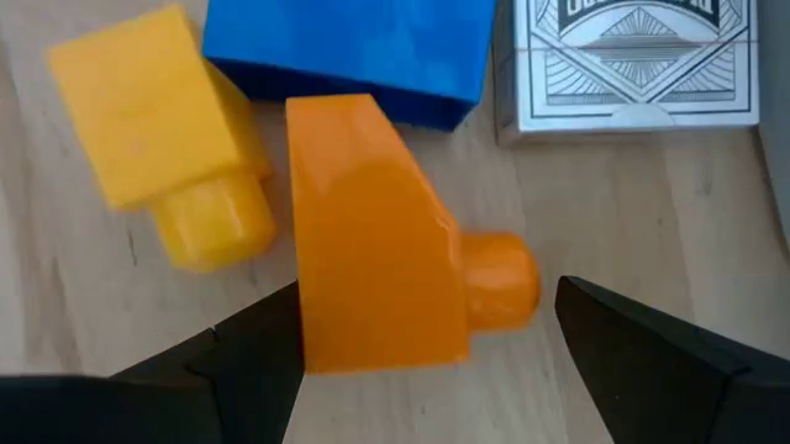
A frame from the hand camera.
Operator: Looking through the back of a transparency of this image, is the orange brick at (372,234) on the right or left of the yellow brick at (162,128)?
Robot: left
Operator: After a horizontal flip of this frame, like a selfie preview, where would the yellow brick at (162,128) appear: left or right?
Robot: right
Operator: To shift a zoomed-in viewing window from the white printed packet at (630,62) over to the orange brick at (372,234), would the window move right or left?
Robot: left
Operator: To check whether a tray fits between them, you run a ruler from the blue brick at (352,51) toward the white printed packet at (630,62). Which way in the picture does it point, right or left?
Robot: right
